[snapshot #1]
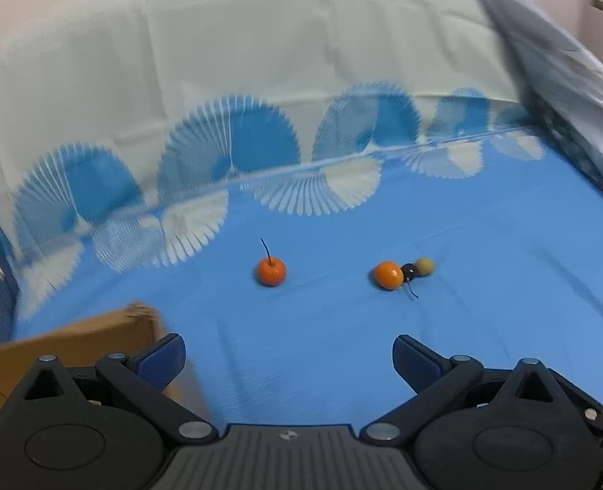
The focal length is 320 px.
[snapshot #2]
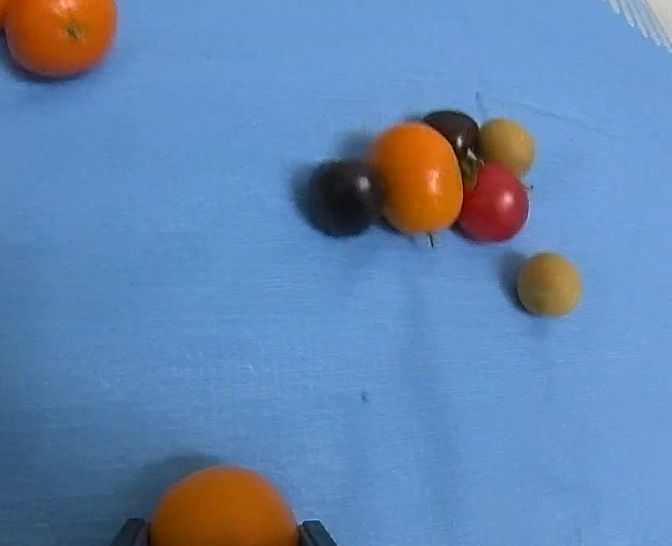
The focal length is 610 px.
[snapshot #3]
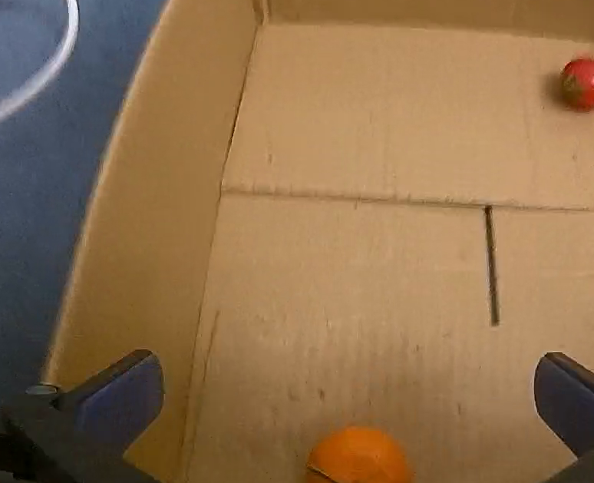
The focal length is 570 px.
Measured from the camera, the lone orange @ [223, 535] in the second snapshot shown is 12.1 centimeters away.
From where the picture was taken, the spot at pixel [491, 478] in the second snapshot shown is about 20.1 centimeters away.
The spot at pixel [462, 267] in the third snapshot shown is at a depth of 25.9 centimeters.
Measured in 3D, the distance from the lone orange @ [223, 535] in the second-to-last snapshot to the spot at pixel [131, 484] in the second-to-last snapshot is 4.5 centimeters.
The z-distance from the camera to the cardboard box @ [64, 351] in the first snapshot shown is 24.1 centimeters.
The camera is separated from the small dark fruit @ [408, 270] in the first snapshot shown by 41.5 centimeters.
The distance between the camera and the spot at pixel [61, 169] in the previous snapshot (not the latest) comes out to 17.8 centimeters.
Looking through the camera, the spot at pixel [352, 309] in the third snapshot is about 25.5 centimeters away.
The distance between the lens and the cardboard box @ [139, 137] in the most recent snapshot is 19.8 centimeters.
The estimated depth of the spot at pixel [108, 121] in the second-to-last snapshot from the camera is 19.1 centimeters.
